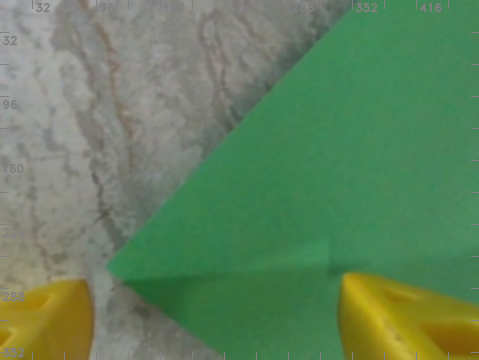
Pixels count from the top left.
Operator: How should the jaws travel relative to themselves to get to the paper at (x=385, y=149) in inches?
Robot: right by 1.5 in, up by 0.9 in, forward by 0.8 in
